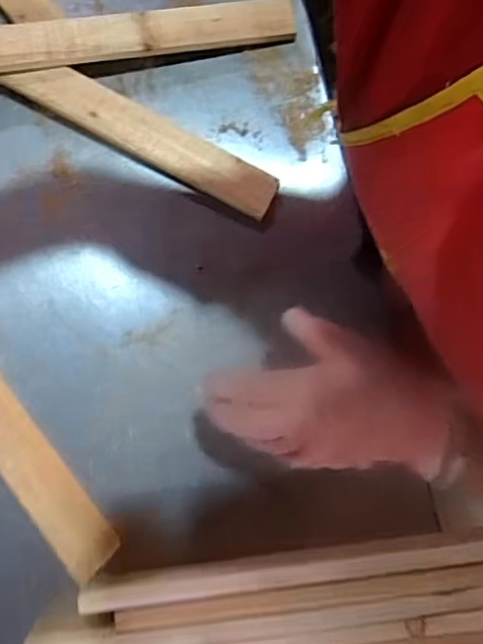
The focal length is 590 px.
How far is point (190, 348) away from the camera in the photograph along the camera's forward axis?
613mm

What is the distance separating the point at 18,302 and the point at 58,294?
0.041 meters

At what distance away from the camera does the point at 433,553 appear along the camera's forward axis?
0.598 meters

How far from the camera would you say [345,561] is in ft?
1.928

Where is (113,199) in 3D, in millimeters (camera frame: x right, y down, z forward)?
(-141, -136, 617)

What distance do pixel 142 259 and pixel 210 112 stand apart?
0.187m

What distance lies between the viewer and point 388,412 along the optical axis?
0.455 meters

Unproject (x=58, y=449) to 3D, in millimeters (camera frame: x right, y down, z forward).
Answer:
(-179, 116, 579)

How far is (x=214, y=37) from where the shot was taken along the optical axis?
2.017ft

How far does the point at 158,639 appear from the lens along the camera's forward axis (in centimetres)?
55.5

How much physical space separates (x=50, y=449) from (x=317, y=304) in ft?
0.977

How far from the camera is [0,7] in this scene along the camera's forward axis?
57.1 centimetres

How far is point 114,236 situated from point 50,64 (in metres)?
0.201

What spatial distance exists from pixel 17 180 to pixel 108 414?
0.874ft

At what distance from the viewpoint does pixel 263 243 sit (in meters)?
0.628

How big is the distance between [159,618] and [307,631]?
12.8 centimetres

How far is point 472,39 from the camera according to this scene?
220 millimetres

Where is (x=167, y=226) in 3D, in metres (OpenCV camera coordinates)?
(-0.082, -0.107, 0.619)
